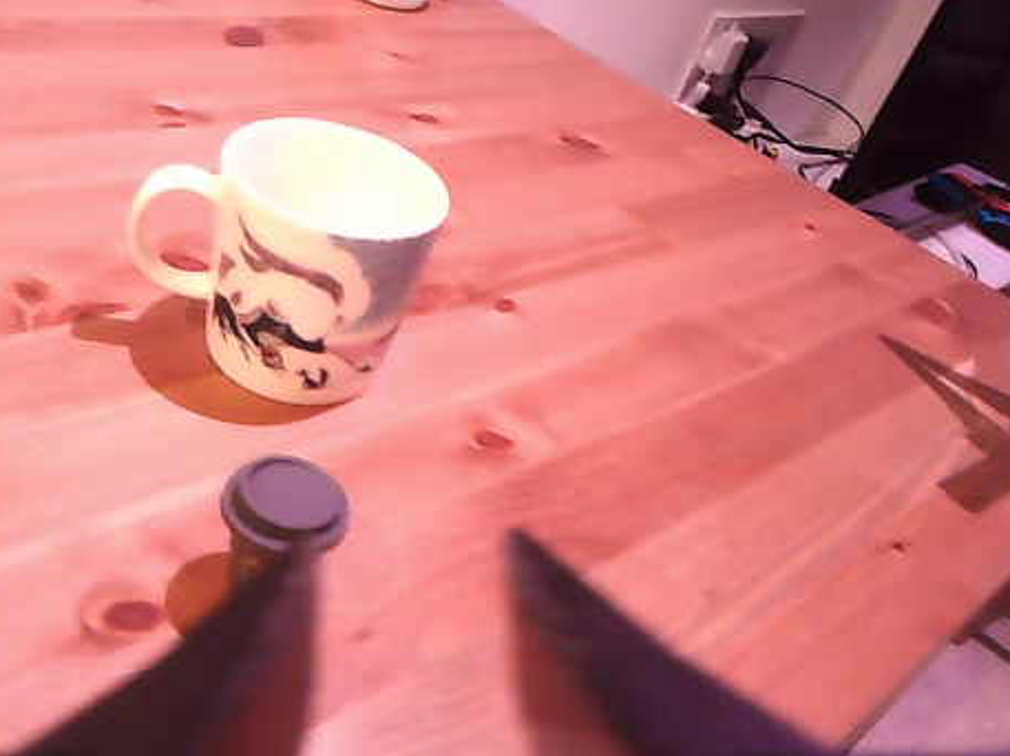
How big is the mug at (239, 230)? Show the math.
Actual size ≈ 10.2 cm
Edges: (139, 188), (405, 302)
Size in pixels = sqrt((405 - 139)^2 + (302 - 188)^2) = 289 px
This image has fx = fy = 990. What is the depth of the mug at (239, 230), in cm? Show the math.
Depth = focal length * actual size / size in pixels = 990 * 10.2 / 289 = 34.9 cm
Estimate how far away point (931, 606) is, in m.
0.374
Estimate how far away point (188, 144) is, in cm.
52.2
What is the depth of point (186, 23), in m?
0.657
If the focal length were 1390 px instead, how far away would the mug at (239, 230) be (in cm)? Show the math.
Depth = focal length * actual size / size in pixels = 1390 * 10.2 / 289 = 49.1 cm
